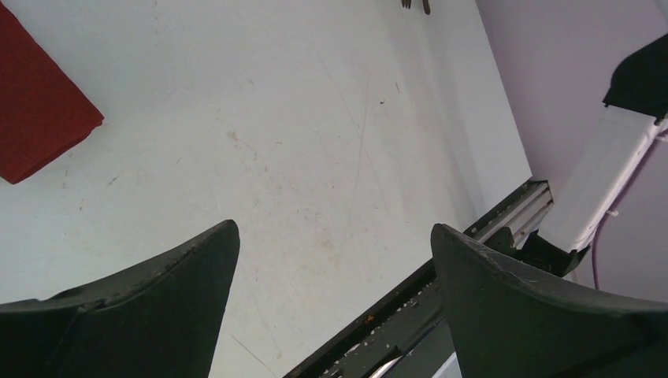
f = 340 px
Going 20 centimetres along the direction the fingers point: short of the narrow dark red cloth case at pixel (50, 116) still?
No
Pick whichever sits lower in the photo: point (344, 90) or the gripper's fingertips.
The gripper's fingertips
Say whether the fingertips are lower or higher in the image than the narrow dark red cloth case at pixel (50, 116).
Lower
